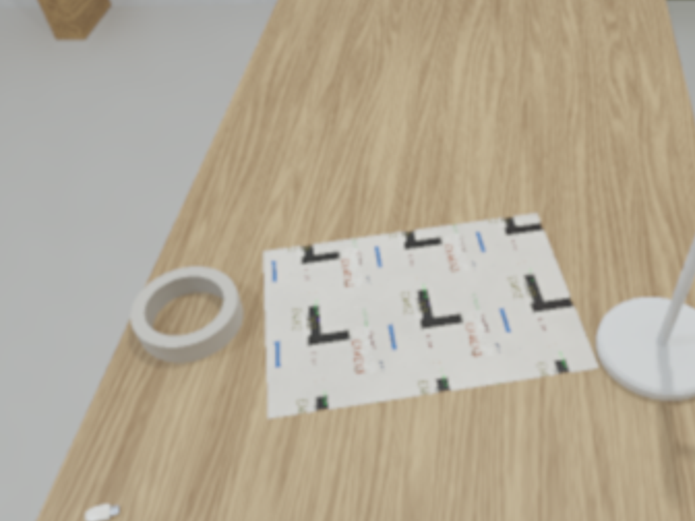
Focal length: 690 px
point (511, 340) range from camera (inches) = 24.7
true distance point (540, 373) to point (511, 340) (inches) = 1.8
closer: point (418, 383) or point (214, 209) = point (418, 383)
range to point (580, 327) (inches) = 24.8
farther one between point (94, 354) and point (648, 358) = point (94, 354)
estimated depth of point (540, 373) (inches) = 23.6
